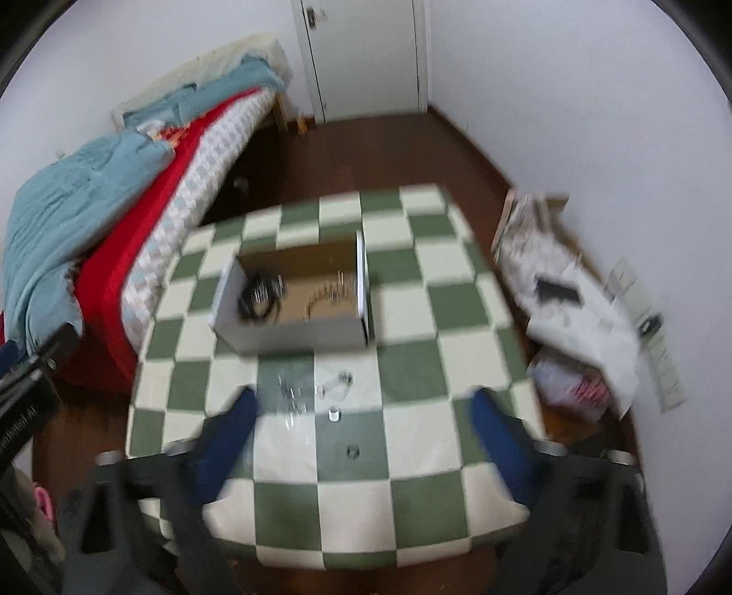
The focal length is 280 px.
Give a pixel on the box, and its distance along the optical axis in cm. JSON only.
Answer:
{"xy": [293, 312], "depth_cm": 36.7}

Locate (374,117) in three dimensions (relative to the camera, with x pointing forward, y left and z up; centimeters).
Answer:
(184.0, -8.3, 151.3)

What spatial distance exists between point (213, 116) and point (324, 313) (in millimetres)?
1349

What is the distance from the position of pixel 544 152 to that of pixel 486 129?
0.530 m

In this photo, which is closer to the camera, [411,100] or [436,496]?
[436,496]

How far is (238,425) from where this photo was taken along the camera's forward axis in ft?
0.291

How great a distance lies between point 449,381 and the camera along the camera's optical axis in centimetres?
29.7

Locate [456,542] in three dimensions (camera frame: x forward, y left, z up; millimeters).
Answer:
(199, -92, -230)

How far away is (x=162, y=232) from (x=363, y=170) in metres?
1.099

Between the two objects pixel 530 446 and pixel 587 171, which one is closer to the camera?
pixel 530 446

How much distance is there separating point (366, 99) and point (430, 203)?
194.4 centimetres

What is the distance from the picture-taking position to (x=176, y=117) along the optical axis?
1242 mm

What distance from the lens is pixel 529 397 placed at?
274 mm

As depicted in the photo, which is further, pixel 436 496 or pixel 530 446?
pixel 436 496

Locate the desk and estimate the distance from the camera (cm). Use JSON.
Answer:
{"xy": [412, 321], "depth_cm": 34.4}

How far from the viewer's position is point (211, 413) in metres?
0.297

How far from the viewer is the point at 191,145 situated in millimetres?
757

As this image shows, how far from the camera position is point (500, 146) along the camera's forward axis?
107.2 centimetres

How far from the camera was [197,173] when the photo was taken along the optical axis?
67.2cm
